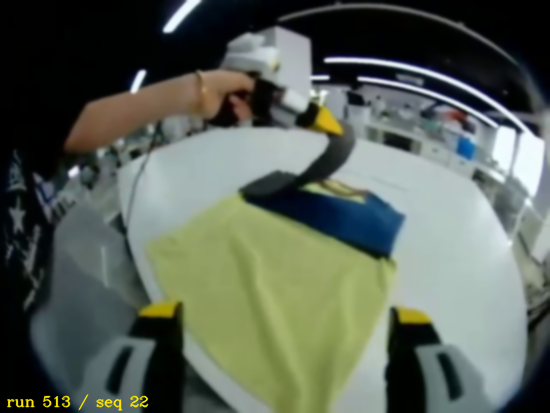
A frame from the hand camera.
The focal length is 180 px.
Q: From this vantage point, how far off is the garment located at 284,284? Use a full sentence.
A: In camera coordinates, the garment located at 284,284 has a depth of 21.6 centimetres.
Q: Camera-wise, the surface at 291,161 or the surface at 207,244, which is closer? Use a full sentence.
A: In this photo, of the surface at 291,161 and the surface at 207,244, the one closer to the camera is the surface at 207,244.
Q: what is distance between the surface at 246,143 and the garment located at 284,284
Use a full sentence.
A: The surface at 246,143 and the garment located at 284,284 sit about 85.1 centimetres from each other.
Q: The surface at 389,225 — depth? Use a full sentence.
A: In this image, the depth of the surface at 389,225 is roughly 28.7 centimetres.
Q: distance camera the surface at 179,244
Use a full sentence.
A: The distance between the lens and the surface at 179,244 is 27.9 centimetres.
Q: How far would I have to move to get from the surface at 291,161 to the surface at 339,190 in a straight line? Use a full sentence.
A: The surface at 339,190 lies at a distance from the surface at 291,161 of about 25.9 centimetres.
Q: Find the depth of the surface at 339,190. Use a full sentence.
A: In this image, the depth of the surface at 339,190 is roughly 40.4 centimetres.
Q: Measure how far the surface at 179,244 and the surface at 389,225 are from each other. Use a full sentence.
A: A string stretched from the surface at 179,244 to the surface at 389,225 would measure 37.5 centimetres.
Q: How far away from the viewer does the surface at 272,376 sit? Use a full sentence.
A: The surface at 272,376 lies at roughly 12.6 centimetres from the camera.
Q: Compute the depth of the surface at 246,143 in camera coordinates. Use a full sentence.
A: From the viewpoint of this photo, the surface at 246,143 is 88.2 centimetres away.
